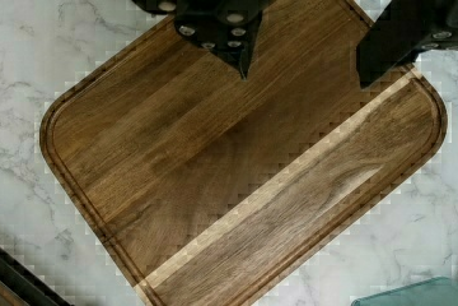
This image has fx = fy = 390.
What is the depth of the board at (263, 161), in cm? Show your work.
True size: about 31.7 cm
Endpoints: (160, 23), (325, 244)
Size in the image = sqrt((325 - 160)^2 + (244 - 23)^2) = 276 px
Distance from the camera = focal length * true size / size in the image = 390 * 31.7 / 276 = 44.8 cm
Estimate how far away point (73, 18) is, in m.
0.481
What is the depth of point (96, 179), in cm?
43.8
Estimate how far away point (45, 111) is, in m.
0.465
